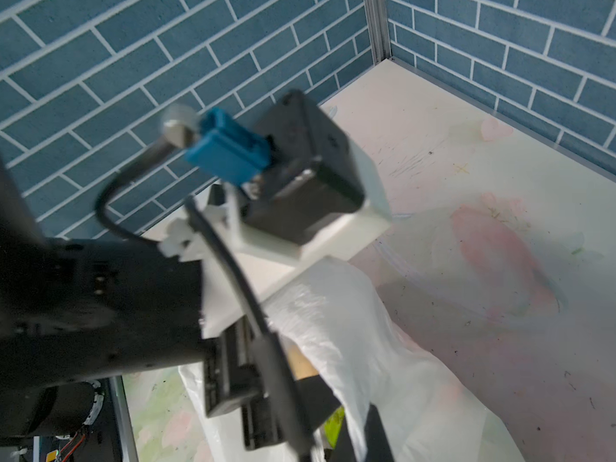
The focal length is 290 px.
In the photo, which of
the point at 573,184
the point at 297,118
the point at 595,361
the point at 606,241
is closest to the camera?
the point at 297,118

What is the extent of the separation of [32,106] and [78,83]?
0.07m

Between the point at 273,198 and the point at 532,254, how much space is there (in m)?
0.40

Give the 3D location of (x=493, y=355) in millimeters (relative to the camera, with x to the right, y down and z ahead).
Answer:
(214, 134, 297)

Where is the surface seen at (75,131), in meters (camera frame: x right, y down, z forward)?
(-0.354, -0.142, 0.538)

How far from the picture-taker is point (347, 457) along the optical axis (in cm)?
6.7

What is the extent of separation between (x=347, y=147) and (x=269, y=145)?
0.075 ft

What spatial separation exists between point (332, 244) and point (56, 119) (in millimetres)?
588

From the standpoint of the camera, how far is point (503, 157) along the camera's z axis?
0.42m

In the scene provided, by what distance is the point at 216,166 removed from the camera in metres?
0.08

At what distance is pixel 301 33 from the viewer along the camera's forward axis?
1.978ft

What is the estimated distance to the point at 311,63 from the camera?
0.64 m

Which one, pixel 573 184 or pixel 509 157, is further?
pixel 509 157

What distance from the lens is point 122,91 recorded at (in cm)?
53.4

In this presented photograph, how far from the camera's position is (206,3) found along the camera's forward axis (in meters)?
0.52

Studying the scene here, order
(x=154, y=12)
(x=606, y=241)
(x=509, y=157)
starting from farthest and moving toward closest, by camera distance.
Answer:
1. (x=154, y=12)
2. (x=509, y=157)
3. (x=606, y=241)

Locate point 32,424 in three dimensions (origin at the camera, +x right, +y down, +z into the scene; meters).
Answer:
(-0.315, 0.211, 0.385)

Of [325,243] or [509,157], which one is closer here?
[325,243]

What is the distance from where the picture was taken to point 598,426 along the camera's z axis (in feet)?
0.76

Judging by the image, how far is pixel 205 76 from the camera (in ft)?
1.89

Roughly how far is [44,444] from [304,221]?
59.1cm

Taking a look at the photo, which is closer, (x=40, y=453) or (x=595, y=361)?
(x=595, y=361)

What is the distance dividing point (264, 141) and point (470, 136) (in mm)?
497
